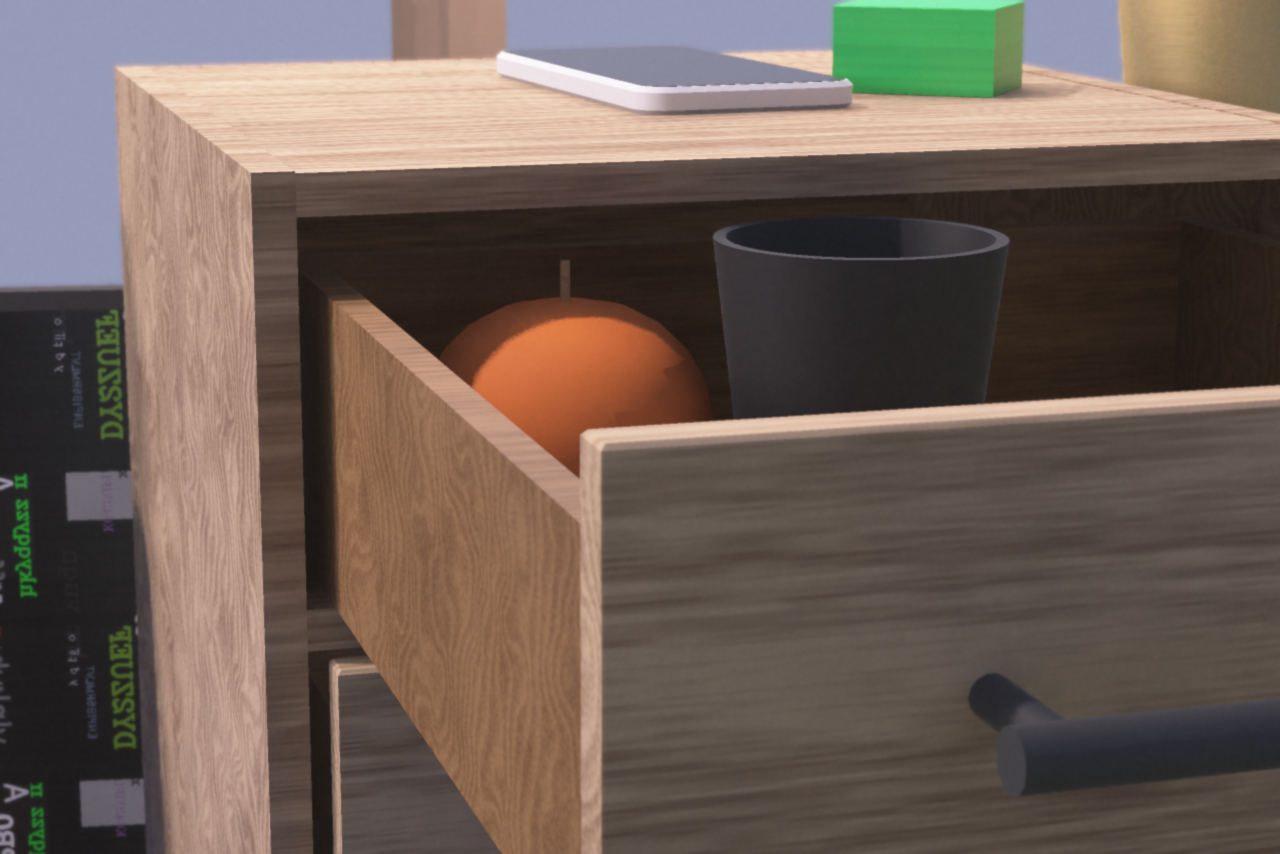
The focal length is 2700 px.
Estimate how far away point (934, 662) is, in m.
0.436
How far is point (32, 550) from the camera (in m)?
1.131
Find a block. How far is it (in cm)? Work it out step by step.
Position in the image: (929, 47)
Edges: (833, 45), (1022, 49)
Size in pixels = sqrt((1022 - 833)**2 + (49 - 45)**2) = 189 px
Physical size ~ 6.0 cm
Depth = focal length * physical size / size in pixels = 2700 * 6.0 / 189 = 85.7 cm
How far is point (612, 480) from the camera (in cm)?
41.3
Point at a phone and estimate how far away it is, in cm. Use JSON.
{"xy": [674, 80], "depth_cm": 78.0}
